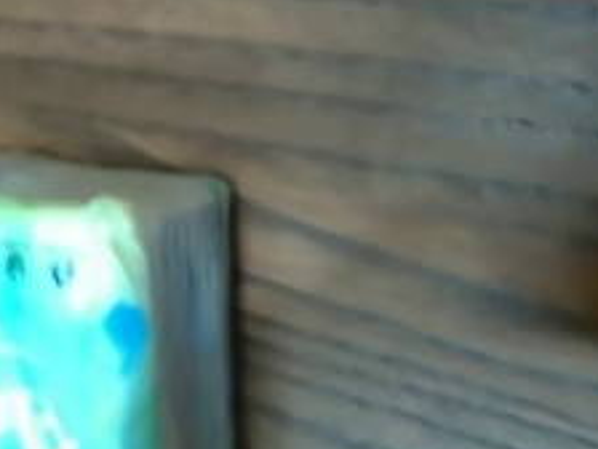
The depth of the spot at (319, 338) is 13.2 centimetres.
In camera coordinates, the spot at (116, 4) has a depth of 13.1 centimetres.
Along the camera's viewing axis, the spot at (479, 175) is 11.7 centimetres out.
The distance of the spot at (479, 175) from the spot at (116, 4) is about 6.0 centimetres.
The z-distance from the camera to the spot at (284, 418) is 13.7 centimetres.
The camera's distance to the spot at (188, 265) comes out to 12.1 centimetres.
Relative to the camera, the spot at (383, 388) sits at a depth of 13.0 centimetres.
